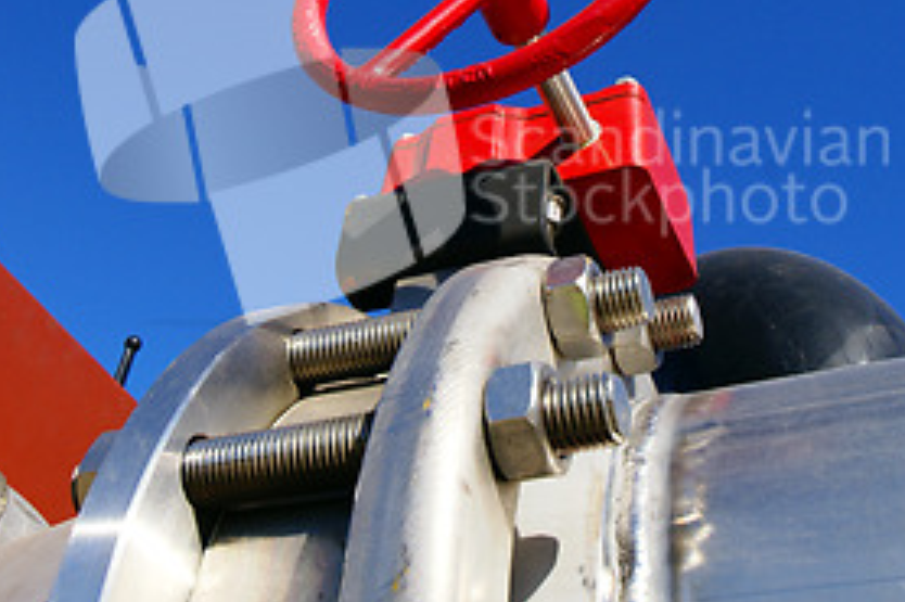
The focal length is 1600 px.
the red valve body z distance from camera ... 65.6 cm.
